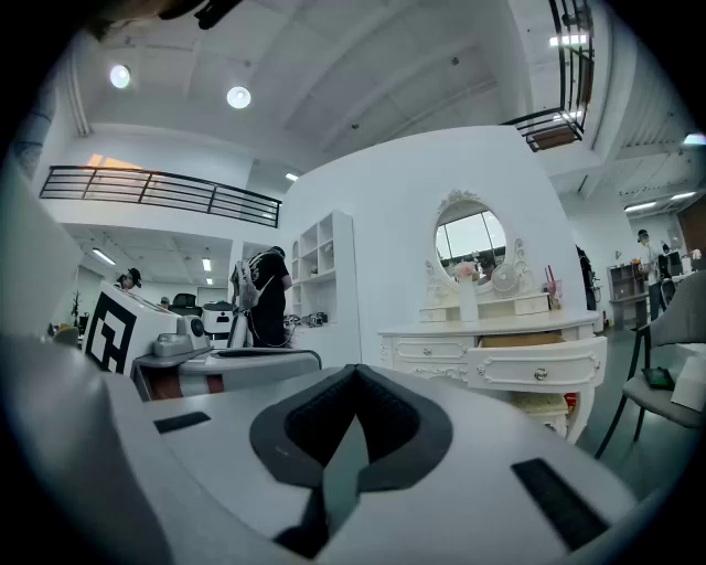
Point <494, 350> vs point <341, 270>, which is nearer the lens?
point <494, 350>
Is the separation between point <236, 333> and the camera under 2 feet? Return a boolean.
False
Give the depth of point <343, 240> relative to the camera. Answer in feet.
It's 5 feet away.
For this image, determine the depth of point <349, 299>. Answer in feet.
Roughly 5 feet from the viewpoint.
